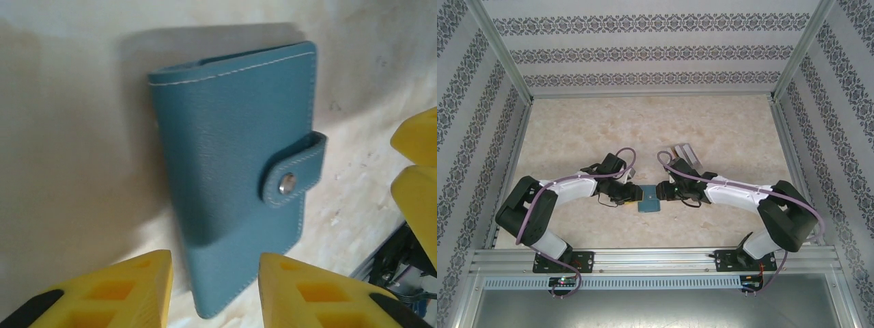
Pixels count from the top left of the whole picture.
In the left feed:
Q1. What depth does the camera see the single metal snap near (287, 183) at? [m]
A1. 0.112 metres

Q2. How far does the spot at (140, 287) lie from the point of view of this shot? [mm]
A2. 66 millimetres

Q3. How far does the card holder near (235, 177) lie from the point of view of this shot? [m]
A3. 0.097 metres

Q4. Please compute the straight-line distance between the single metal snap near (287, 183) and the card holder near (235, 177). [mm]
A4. 28 millimetres

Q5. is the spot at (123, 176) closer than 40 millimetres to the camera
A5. Nope

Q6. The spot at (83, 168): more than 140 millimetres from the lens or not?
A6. Nope

